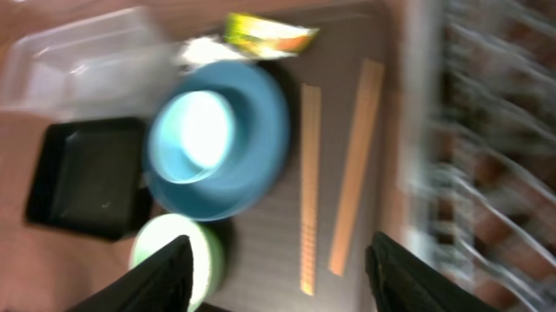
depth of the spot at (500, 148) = 9.8 inches
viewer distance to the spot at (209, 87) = 15.1 inches
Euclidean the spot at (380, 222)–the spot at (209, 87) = 10.7 inches
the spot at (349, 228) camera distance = 11.8 inches
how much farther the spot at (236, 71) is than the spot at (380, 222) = 2.5 inches
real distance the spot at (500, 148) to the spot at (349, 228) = 6.1 inches
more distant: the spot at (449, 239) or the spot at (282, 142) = The spot at (282, 142)
